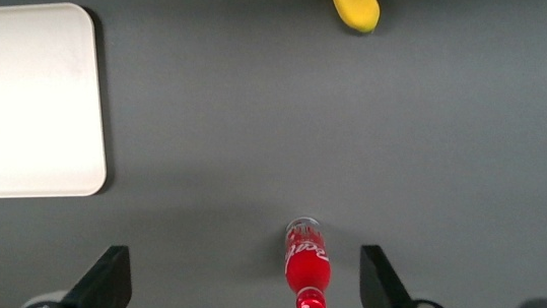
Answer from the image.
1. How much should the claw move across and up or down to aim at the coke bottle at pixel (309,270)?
right by 55 mm, down by 141 mm
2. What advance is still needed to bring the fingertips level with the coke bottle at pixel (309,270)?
~246 mm
